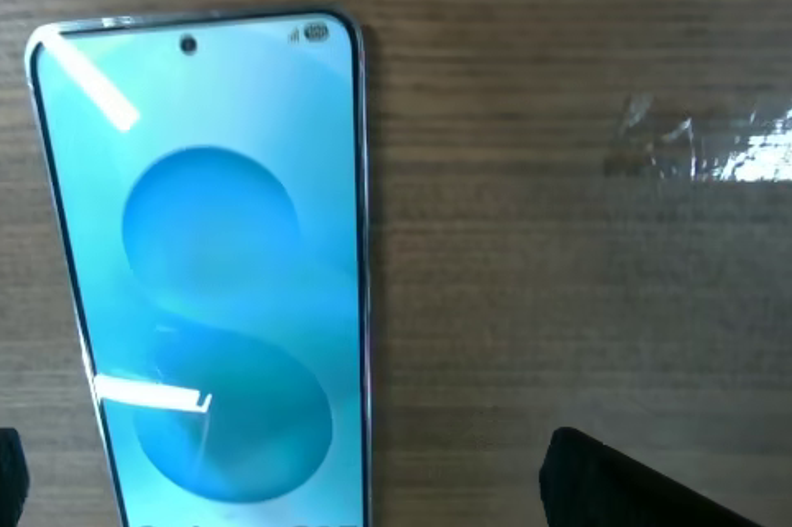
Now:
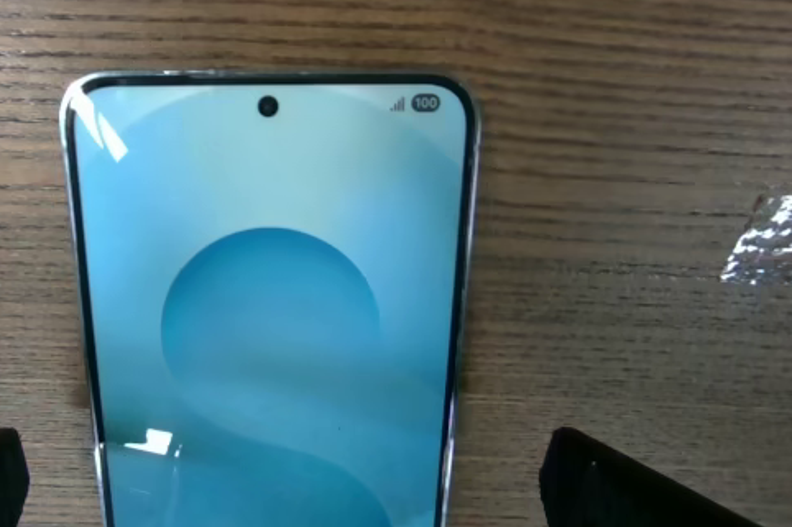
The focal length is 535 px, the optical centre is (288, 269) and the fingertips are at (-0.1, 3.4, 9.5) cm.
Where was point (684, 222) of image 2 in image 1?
[562, 125]
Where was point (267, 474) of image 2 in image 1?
[222, 358]
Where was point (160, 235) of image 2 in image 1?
[114, 157]
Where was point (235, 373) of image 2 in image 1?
[187, 272]
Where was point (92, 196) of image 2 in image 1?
[57, 128]
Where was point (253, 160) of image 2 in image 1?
[180, 89]
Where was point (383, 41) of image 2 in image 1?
out of view
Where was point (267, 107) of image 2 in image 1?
[187, 46]
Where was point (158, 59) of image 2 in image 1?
[102, 12]
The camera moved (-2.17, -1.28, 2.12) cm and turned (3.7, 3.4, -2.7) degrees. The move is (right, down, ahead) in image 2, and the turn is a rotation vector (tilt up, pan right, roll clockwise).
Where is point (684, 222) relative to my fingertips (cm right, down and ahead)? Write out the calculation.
Same point in image 1: (562, 125)
Lens distortion: small
Without the rotation = (562, 125) rotated by (-3.7, -3.4, 2.7) degrees = (525, 177)
Shift in x = 525 - 684 = -159 px
Pixels from centre = 525 - 288 = 237 px
Depth = (focal length × move right - pixels from centre × move ahead) / shift = (535 × (-2.17) - 237 × 2.12) / (-159) = (-1160.95 - 502.44) / (-159) = -1663.39 / (-159) = 10.5 cm
Right of the camera = (x - centre x) × depth / focal length = (684 - 288) × 10.5 / 535 = 7.8 cm
Down from the camera = (y - centre y) × depth / focal length = (222 - 269) × 10.5 / 535 = -0.9 cm
From the fingertips = (right, down, depth) - fingertips = (7.8, -0.9, 10.5) - (-0.1, 3.4, 9.5) = (7.9, -4.3, 1.0) cm
Would the fingertips close on that exact spot? no
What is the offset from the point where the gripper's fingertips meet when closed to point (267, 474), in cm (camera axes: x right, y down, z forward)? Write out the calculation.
Same point in image 1: (222, 358)
Lens distortion: small
Without the rotation = (222, 358) rotated by (-3.7, -3.4, 2.7) degrees = (183, 391)
Shift in x = 183 - 267 = -84 px
Pixels from centre = 183 - 288 = -105 px
Depth = (focal length × move right - pixels from centre × move ahead) / shift = (535 × (-2.17) - (-105) × 2.12) / (-84) = (-1160.95 - (-222.6)) / (-84) = -938.35 / (-84) = 11.2 cm
Right of the camera = (x - centre x) × depth / focal length = (267 - 288) × 11.2 / 535 = -0.4 cm
Down from the camera = (y - centre y) × depth / focal length = (474 - 269) × 11.2 / 535 = 4.3 cm
From the fingertips = (right, down, depth) - fingertips = (-0.4, 4.3, 11.2) - (-0.1, 3.4, 9.5) = (-0.3, 0.9, 1.7) cm
Would the fingertips close on that exact spot? maybe
